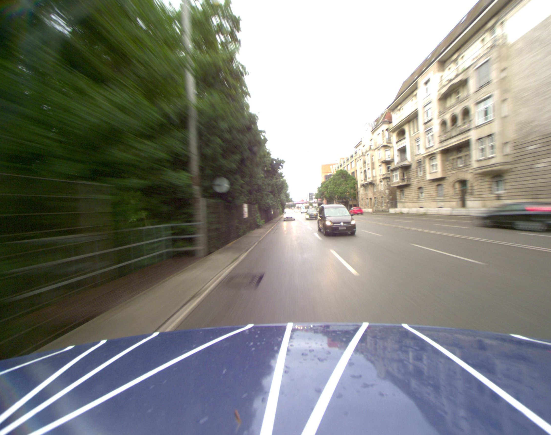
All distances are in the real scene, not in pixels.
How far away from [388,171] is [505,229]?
1430 inches

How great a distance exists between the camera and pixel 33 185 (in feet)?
12.6

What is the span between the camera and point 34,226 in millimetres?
4148

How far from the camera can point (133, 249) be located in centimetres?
660

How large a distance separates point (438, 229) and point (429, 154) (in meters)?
19.7

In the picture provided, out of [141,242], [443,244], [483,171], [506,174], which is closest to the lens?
[141,242]

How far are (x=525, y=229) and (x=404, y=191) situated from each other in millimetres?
29405

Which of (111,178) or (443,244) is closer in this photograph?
(111,178)

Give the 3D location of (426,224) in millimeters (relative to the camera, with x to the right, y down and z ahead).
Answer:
(11767, 545, 16547)

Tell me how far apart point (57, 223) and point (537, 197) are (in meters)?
27.3

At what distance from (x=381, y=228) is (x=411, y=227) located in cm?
201

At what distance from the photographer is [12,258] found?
3711 mm

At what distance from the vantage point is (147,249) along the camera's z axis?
7.16 m

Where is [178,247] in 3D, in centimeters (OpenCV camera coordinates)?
(-335, 106, 810)

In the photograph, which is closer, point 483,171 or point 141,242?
point 141,242

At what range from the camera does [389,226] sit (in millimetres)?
16521

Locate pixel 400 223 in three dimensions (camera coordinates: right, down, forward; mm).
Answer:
(10670, 511, 18360)

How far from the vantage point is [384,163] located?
4392 centimetres

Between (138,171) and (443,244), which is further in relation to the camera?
(443,244)

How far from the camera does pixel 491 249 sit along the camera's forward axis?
721 cm

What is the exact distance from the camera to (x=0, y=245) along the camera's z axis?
3.93m

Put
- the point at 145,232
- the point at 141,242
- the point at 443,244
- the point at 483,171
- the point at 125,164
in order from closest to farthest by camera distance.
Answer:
the point at 125,164 → the point at 145,232 → the point at 141,242 → the point at 443,244 → the point at 483,171

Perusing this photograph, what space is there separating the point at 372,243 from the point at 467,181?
74.2 ft
